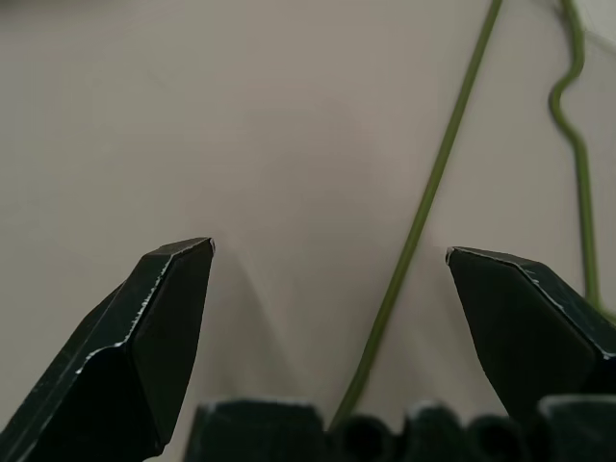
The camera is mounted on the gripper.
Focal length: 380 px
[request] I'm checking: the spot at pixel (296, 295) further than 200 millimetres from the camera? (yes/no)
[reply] no
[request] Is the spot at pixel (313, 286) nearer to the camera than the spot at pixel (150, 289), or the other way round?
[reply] the spot at pixel (150, 289)
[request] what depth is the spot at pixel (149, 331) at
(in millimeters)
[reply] ~61 millimetres
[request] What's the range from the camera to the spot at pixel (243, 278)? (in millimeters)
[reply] ~122 millimetres
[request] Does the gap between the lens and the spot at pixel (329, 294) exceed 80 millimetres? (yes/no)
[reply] yes
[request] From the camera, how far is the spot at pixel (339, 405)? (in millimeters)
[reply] ~116 millimetres
